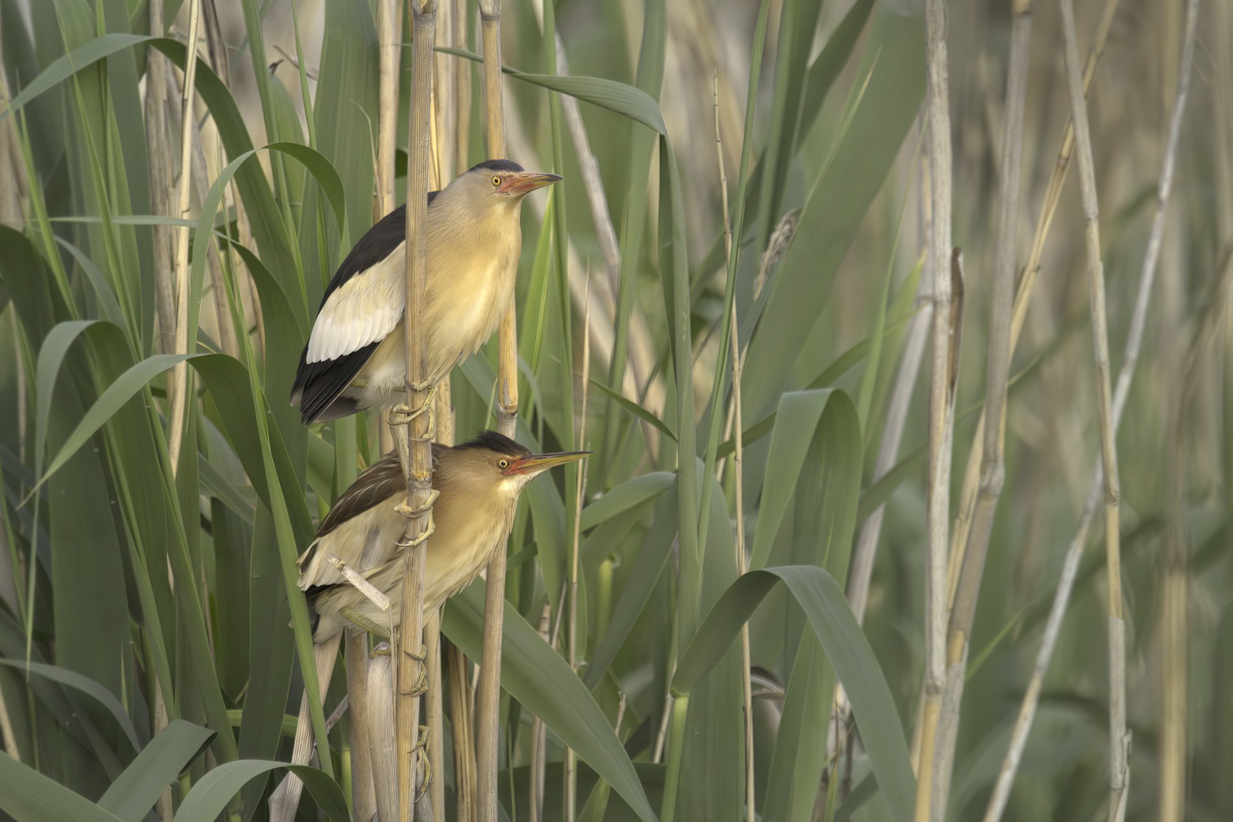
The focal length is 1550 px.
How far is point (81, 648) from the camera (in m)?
1.192
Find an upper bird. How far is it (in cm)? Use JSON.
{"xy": [451, 298], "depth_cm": 99.3}
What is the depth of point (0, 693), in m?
1.201
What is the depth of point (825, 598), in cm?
96.2
